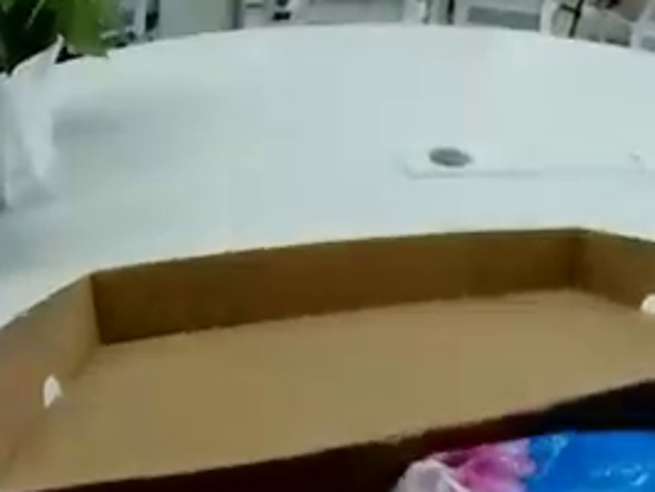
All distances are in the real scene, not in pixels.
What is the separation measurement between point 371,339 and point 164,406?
101 mm

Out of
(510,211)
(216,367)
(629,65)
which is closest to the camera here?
(216,367)

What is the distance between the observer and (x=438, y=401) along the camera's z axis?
0.162 meters

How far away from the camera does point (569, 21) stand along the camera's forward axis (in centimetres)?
329.1

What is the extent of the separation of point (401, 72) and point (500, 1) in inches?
76.21

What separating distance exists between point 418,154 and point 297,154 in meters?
0.114

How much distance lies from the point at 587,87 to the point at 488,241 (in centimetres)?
53.7

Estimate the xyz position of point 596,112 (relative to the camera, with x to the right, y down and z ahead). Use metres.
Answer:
(0.338, -0.185, 0.604)

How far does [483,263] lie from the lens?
297mm

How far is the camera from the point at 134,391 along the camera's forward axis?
0.671 feet

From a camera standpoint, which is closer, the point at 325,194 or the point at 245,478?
the point at 245,478

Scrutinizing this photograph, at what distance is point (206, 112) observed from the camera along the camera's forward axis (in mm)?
592

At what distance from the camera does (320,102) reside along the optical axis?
1.961 feet

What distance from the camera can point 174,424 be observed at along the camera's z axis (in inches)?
6.68

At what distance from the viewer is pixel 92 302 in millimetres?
274

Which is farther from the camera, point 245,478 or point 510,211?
point 510,211

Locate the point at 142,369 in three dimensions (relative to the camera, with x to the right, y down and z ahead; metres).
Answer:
(-0.091, 0.052, 0.231)

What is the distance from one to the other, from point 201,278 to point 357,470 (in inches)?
6.44

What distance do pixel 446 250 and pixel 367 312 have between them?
57mm

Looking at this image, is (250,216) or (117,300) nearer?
(117,300)

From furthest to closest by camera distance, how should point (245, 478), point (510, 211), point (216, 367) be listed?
point (510, 211) > point (216, 367) > point (245, 478)

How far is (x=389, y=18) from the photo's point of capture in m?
1.918

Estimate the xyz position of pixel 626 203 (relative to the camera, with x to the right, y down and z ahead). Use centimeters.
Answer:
(26.5, -4.4, 41.4)
